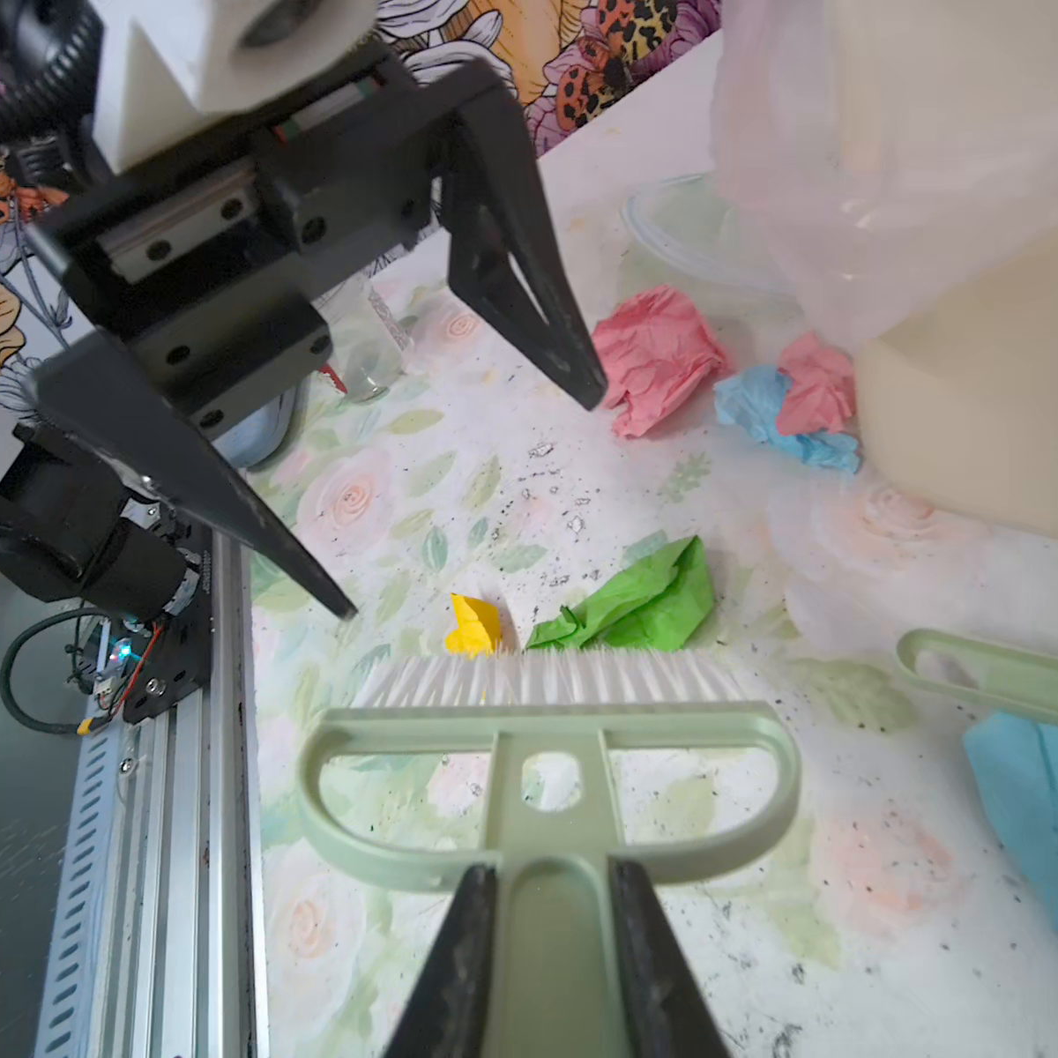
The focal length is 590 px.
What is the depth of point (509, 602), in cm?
35.1
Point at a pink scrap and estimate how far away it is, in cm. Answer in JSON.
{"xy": [661, 354], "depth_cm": 36.2}
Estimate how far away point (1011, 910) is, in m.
0.20
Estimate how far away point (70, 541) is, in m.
0.37
